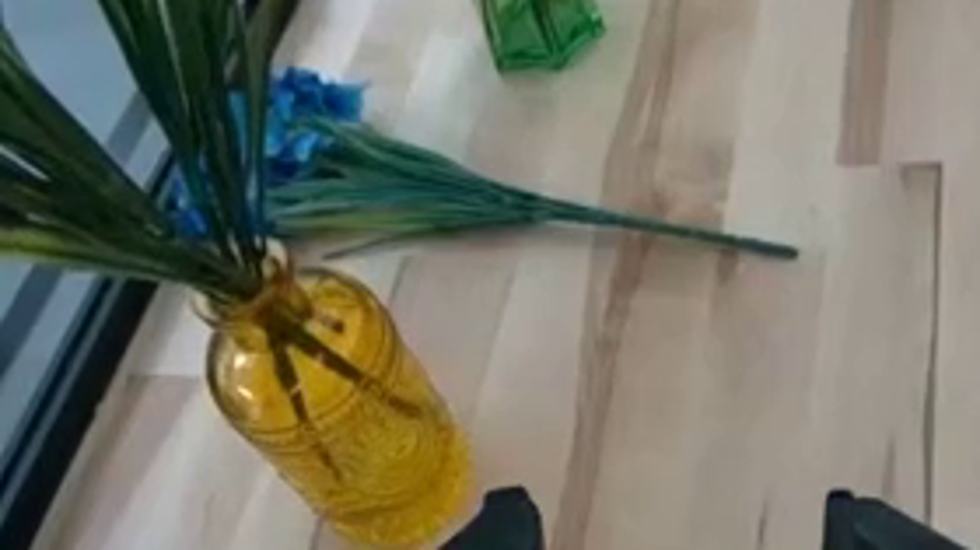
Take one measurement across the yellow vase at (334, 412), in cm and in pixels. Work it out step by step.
True size ≈ 6.2 cm
Edge pixels: (266, 458), (414, 359)
Size in pixels = √((414 − 266)² + (458 − 359)²) = 178 px
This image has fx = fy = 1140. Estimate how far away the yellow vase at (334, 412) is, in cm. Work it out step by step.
Distance = focal length × true size / size in pixels = 1140 × 6.2 / 178 = 39.7 cm
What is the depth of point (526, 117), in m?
0.549
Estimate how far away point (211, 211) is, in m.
0.314
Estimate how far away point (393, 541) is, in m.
0.424
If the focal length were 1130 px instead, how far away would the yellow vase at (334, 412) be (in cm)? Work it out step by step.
Distance = focal length × true size / size in pixels = 1130 × 6.2 / 178 = 39.4 cm
